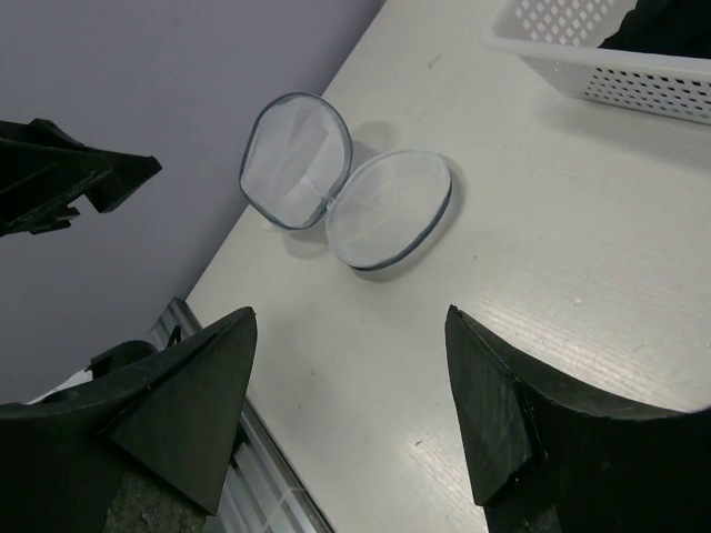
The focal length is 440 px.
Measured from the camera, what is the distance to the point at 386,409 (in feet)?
1.346

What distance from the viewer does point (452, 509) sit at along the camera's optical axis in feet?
1.086

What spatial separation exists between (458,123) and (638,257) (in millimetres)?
276

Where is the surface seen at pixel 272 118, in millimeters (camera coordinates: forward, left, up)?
(575, 121, 193)

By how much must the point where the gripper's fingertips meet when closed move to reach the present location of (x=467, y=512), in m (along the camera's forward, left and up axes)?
(0.174, -0.082, -0.167)

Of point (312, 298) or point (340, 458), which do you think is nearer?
point (340, 458)

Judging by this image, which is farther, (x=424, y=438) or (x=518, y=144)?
(x=518, y=144)

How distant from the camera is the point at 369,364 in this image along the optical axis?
44.8cm

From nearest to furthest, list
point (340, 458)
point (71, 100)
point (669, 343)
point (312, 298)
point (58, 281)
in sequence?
point (669, 343), point (340, 458), point (312, 298), point (71, 100), point (58, 281)

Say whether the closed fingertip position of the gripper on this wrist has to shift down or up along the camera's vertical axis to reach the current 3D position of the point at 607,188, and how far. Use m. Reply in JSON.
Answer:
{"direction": "up", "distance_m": 0.083}

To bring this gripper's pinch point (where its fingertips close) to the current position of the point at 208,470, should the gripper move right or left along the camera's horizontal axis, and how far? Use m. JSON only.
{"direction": "left", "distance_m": 0.032}

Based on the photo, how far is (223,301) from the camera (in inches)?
27.59

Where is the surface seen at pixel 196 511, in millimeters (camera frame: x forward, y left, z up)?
(97, 38, -56)

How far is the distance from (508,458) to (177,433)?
65mm

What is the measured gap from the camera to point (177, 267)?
80.1cm

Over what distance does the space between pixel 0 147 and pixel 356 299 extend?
13.38 inches

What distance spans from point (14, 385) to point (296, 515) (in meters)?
0.588

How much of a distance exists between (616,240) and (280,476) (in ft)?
1.285

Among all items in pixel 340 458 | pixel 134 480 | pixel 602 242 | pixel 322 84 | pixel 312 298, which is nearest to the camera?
pixel 134 480

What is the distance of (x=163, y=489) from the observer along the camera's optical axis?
82mm

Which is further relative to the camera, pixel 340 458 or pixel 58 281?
pixel 58 281

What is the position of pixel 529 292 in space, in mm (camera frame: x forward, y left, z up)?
(371, -140, -24)

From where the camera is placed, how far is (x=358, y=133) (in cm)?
66.5

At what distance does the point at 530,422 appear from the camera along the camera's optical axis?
7.1 centimetres

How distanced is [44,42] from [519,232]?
678mm

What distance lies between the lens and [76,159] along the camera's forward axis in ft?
1.041

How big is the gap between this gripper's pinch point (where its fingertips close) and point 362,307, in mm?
344
